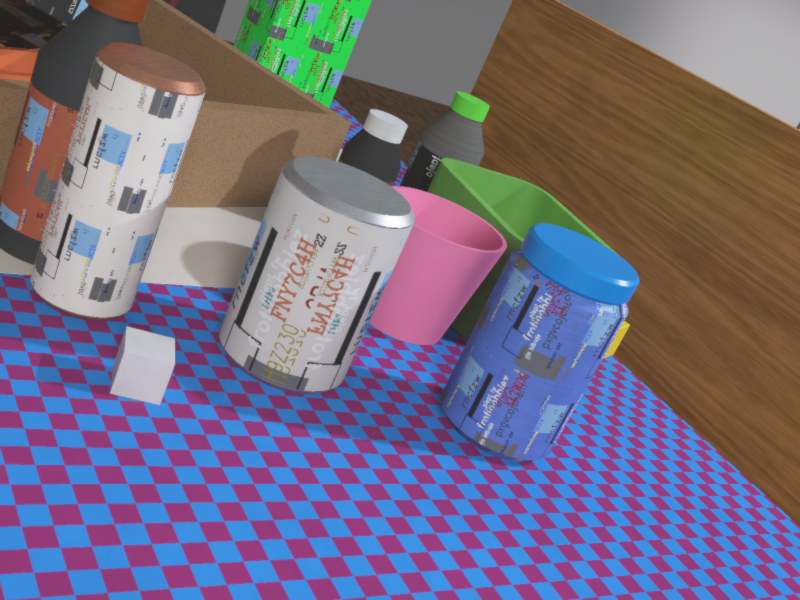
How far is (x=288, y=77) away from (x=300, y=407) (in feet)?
1.99

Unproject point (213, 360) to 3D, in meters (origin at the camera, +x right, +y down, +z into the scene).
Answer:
(-0.099, 0.032, 0.524)

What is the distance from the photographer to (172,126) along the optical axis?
469 mm

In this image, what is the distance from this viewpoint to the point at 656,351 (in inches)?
41.64

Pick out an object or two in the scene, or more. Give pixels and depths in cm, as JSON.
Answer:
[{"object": "cup", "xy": [435, 269], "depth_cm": 61.1}, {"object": "jar", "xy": [538, 343], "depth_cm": 52.4}]

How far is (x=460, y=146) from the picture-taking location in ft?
2.65

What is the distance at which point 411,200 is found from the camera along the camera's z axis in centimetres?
67.2

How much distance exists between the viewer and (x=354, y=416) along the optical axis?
53.2cm

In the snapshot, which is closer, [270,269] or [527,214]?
[270,269]

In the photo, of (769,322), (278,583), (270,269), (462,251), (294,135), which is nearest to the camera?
(278,583)

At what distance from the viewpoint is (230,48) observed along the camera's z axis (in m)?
0.83

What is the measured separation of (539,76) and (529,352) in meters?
0.80

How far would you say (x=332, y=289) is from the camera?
49.8cm

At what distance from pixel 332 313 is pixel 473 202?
23.2 cm

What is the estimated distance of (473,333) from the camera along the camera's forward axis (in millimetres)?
560

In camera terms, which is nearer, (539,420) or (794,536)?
(539,420)

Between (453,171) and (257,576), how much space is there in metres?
0.42

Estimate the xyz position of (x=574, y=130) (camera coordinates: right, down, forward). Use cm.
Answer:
(21.0, -20.4, 119.2)
